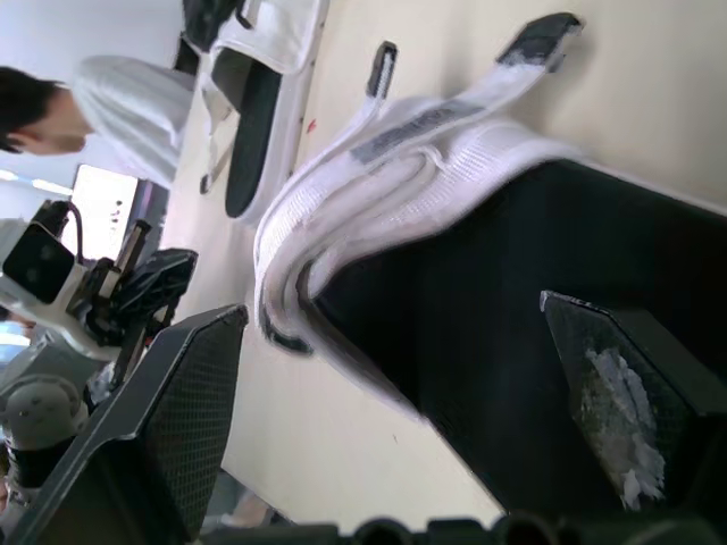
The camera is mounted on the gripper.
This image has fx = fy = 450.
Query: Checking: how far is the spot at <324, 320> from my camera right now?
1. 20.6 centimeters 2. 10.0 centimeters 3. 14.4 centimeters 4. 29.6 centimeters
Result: 3.
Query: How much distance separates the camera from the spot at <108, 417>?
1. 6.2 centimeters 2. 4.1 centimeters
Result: 1.
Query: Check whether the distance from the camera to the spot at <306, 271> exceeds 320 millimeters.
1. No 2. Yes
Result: 1.
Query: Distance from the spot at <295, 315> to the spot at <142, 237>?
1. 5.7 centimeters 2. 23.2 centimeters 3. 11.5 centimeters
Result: 2.
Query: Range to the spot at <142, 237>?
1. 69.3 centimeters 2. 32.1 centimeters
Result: 2.
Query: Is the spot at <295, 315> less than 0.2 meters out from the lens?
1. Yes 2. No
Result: 1.
